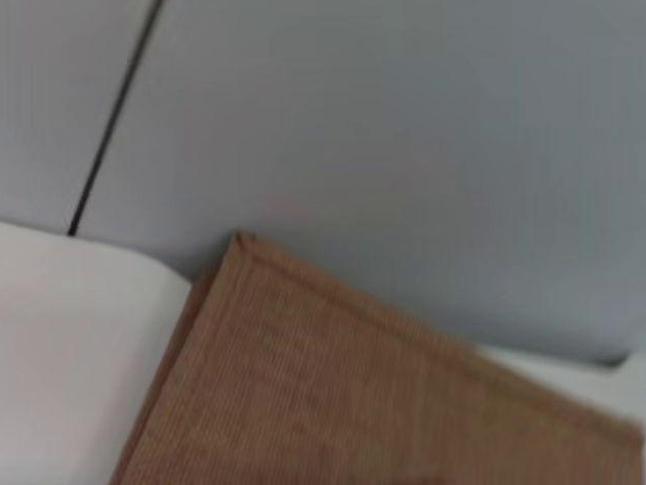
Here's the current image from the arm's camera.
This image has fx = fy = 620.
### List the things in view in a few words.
Brown ridged object, grey panels with a dark seam, white surfaces

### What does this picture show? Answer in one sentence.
A brown, finely ridged object with a straight-edged corner sits in front of smooth grey panels and white surfaces.

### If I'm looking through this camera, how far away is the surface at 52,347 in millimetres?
around 255 millimetres

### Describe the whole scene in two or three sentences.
A brown object with fine parallel lines fills much of the lower part of the view, with one corner pointing up. Behind it is a smooth grey surface split by a thin dark seam at the upper left. White areas show at the lower left and along the right side, and the image is somewhat blurry.

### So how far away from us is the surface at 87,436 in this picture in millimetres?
around 237 millimetres

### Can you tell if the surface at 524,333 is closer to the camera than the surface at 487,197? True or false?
false

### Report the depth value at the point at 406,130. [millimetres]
around 275 millimetres

